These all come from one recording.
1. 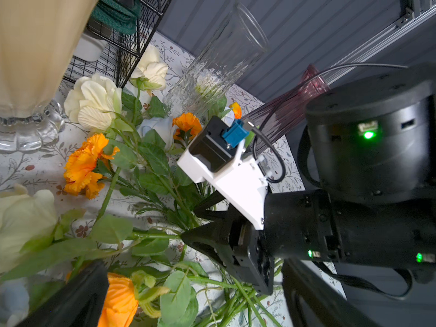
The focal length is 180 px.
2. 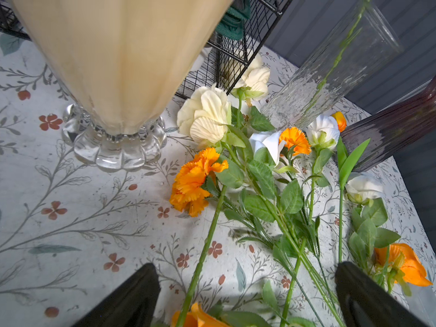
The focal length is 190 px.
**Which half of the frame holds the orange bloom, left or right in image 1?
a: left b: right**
a

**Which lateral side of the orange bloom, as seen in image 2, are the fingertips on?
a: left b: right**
a

